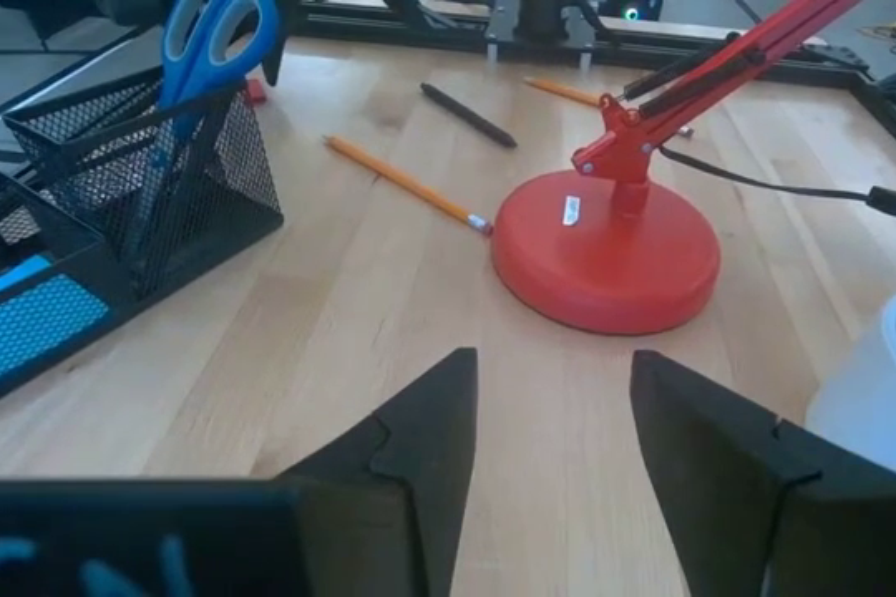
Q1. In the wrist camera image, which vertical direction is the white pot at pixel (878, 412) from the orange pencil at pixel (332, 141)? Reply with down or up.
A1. Down

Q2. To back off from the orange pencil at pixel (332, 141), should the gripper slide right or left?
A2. Right

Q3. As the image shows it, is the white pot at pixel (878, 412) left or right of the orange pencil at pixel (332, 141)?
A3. Right

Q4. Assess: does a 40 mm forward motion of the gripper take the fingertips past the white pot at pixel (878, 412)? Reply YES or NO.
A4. NO

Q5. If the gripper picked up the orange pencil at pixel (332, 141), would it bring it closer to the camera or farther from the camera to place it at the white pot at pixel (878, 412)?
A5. Closer

